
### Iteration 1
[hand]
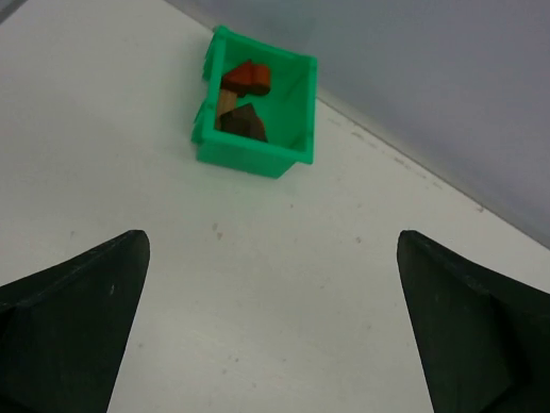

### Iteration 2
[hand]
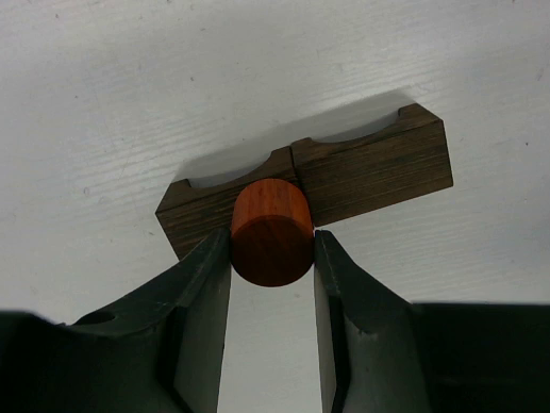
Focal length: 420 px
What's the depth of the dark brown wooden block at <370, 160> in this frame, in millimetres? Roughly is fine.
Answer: 165 millimeters
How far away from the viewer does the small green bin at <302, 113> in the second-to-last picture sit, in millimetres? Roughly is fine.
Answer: 481 millimeters
